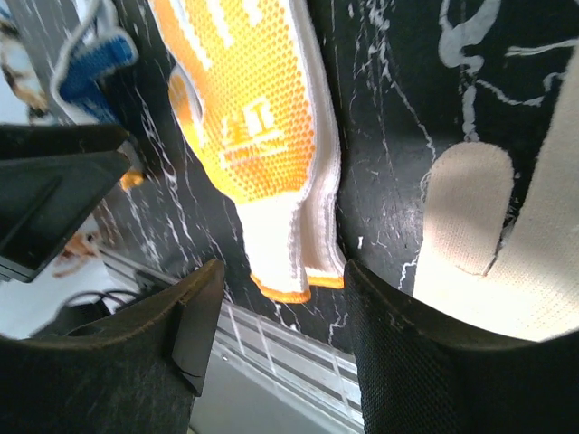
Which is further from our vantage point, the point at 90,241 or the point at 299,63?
the point at 90,241

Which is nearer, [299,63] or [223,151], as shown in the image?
[299,63]

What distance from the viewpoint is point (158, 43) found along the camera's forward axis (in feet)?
0.898

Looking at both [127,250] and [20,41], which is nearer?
[127,250]

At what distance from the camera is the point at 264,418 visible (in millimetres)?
405

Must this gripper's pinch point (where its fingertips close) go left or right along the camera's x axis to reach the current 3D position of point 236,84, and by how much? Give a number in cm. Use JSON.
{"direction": "left", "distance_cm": 2.9}

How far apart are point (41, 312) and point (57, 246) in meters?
0.579

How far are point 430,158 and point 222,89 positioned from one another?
0.434ft

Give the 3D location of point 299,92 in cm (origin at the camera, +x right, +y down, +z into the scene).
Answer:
(0.5, -6.2, 17.2)

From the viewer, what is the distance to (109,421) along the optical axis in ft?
0.202

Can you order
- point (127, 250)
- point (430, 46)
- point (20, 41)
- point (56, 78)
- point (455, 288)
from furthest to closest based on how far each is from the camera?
point (20, 41), point (127, 250), point (56, 78), point (455, 288), point (430, 46)

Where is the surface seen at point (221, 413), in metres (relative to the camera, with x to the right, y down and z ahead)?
(-0.103, 0.288, 0.526)

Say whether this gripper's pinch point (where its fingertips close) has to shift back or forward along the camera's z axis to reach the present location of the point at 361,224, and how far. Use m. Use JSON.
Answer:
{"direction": "forward", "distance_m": 0.045}

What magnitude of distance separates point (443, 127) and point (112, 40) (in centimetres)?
29.8

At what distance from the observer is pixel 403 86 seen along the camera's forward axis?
0.149 m

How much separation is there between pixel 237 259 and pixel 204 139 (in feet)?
0.387

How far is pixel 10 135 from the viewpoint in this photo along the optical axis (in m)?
0.222

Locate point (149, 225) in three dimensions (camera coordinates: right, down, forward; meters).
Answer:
(-0.177, 0.006, 0.445)

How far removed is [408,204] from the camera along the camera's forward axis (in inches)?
6.63

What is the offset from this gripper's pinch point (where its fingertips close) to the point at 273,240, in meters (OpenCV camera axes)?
(-0.007, -0.008, 0.058)

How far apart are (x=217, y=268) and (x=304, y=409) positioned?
0.814 ft

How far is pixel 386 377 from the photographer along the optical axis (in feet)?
0.296

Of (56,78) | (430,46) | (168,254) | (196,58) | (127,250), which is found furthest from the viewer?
(127,250)

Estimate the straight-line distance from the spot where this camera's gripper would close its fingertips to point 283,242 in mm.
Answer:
50

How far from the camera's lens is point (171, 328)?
0.279ft

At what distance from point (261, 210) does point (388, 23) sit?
119 mm

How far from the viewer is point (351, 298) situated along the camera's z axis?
138mm
